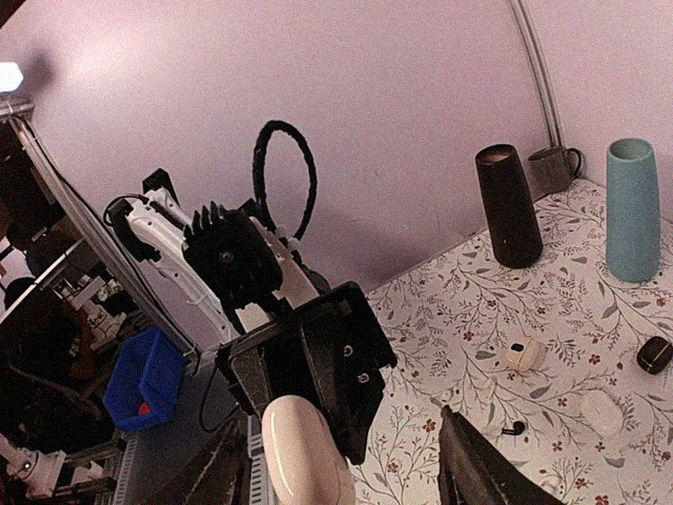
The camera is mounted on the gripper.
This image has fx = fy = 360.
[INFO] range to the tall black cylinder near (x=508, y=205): 0.536 meters.
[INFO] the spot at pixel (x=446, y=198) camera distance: 0.763 meters.
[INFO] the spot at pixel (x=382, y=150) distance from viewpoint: 0.695 meters.
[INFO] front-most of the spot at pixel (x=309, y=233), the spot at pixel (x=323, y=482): The spot at pixel (x=323, y=482).
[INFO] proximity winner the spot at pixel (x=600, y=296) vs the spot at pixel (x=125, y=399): The spot at pixel (x=600, y=296).
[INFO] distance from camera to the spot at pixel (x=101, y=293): 1.157 meters.
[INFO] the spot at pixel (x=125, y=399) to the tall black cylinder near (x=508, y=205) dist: 0.917 meters.
